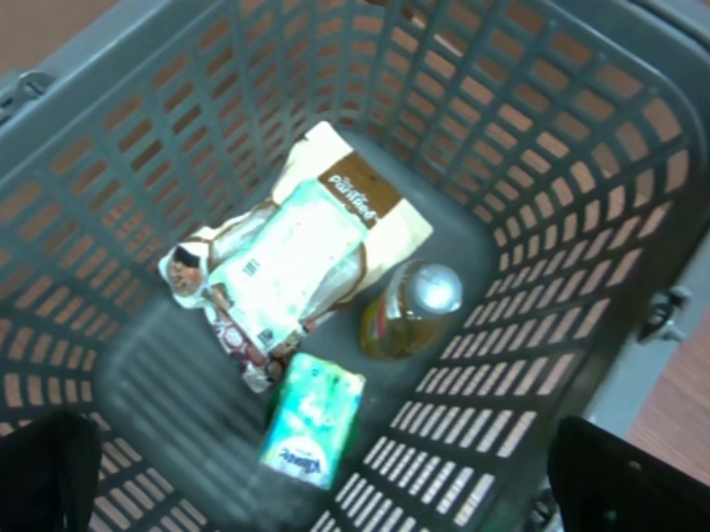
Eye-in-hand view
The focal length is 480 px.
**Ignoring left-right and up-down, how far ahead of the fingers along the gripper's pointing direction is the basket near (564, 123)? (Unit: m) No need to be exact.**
0.27 m

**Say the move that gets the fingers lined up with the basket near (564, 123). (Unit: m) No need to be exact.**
right: 0.17 m, then up: 0.02 m

